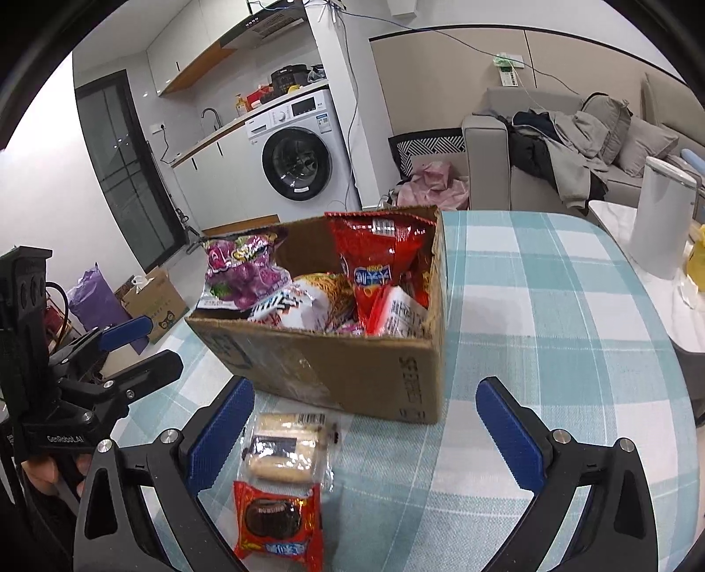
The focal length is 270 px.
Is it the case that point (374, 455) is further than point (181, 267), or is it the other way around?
point (181, 267)

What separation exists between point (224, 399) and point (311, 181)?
160.6cm

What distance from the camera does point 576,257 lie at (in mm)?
284

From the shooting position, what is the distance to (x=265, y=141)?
4.511 feet

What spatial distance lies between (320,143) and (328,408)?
4.824 ft

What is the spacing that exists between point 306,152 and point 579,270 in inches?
64.03

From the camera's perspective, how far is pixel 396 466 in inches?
6.68

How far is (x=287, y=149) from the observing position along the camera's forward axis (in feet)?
4.758

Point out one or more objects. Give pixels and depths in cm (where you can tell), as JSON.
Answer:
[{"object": "cardboard box", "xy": [343, 365], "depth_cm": 15.1}, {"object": "clear-wrapped wafer pack", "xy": [287, 444]}, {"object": "tall red bag", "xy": [374, 259], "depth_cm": 19.8}, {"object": "checked tablecloth", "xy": [551, 307], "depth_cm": 23.8}, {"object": "small red cookie packet", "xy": [277, 524], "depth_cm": 12.3}, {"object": "purple bag", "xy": [246, 273], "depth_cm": 20.8}]

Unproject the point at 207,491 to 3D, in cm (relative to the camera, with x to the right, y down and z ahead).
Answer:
(-14.2, 16.8, 16.9)

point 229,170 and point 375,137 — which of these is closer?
point 375,137

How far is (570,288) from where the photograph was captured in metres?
0.248

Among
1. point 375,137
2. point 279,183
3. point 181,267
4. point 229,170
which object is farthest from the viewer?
point 181,267

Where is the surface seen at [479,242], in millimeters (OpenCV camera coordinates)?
(162, -89, 355)

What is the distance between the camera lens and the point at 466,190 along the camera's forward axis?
4.879 ft

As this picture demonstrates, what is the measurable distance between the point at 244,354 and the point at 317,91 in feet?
5.052

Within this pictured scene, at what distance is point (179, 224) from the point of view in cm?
211.3

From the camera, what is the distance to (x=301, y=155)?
1487mm
